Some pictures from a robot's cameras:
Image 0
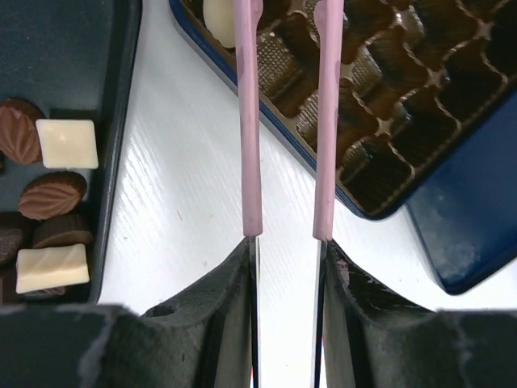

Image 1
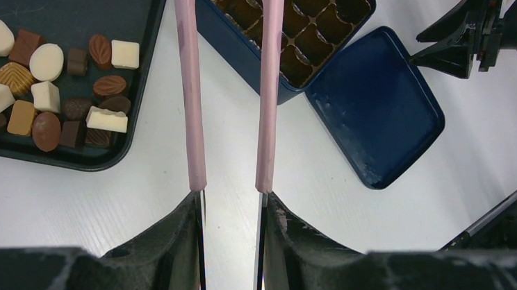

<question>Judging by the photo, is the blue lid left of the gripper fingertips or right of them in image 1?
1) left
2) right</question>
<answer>2</answer>
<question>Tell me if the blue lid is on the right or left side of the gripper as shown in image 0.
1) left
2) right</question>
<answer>2</answer>
